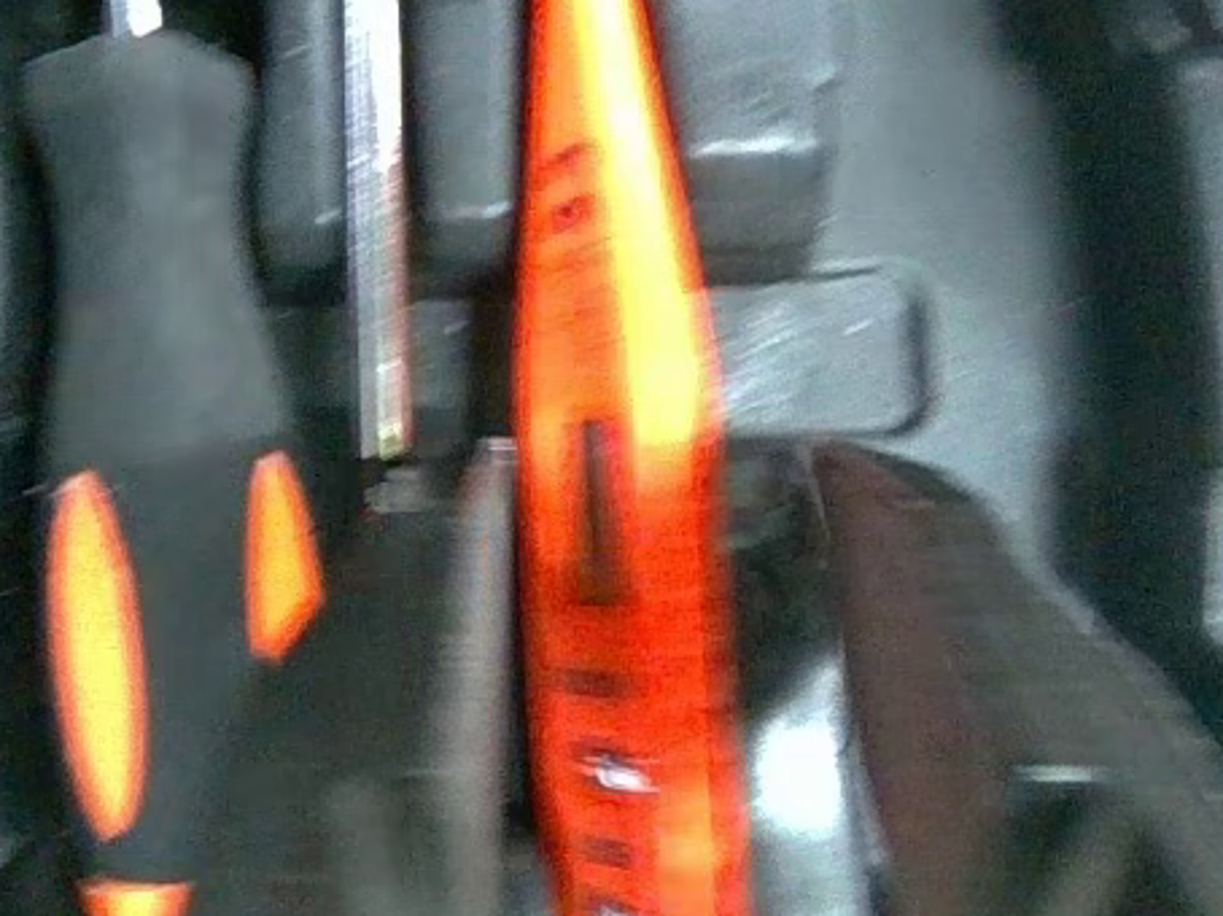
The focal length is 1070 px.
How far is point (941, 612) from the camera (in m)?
0.075
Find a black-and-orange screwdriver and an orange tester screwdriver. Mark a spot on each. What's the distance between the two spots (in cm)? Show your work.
Black-and-orange screwdriver: pixel (181, 537), depth ~ 10.9 cm
Orange tester screwdriver: pixel (618, 405), depth ~ 10.7 cm
Gap in the image plane ~ 4.7 cm
Depth gap = 10.9 - 10.7 = 0.2 cm
Total distance = sqrt(gap in the image plane**2 + depth gap**2) = sqrt(4.7**2 + 0.2**2) = 4.7 cm
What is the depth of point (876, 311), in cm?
13.1
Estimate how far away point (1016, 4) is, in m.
0.140
